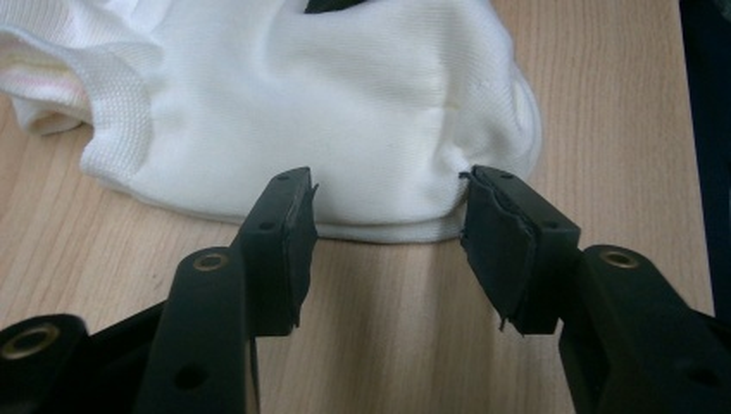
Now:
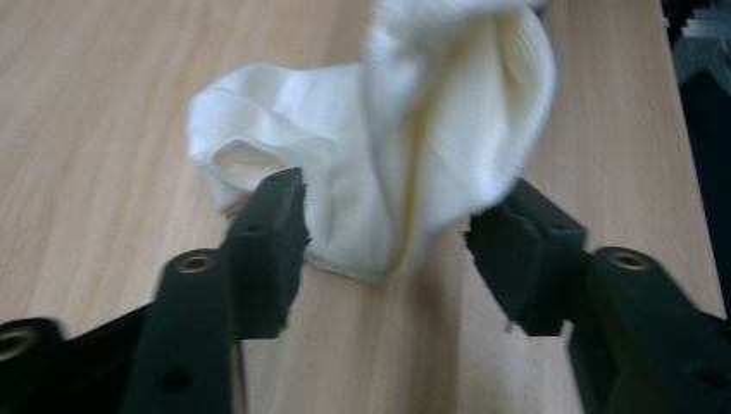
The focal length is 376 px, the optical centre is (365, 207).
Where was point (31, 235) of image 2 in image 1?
out of view
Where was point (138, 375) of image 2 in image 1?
on the gripper
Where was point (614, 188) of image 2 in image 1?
[594, 103]
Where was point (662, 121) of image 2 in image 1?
[657, 26]
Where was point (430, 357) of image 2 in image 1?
[367, 293]
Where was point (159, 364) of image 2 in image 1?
on the gripper
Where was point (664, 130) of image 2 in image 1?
[658, 36]
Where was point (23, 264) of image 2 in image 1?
out of view
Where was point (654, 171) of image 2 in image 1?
[641, 84]
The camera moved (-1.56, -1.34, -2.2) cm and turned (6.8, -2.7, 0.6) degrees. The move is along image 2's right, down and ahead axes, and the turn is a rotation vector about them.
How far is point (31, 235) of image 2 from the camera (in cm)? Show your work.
Same point in image 1: out of view, so can't triangulate
Depth ≈ 15.6 cm
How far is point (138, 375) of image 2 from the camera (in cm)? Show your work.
Same point in image 1: it moves with the camera, so can't triangulate
Depth ≈ 5.1 cm
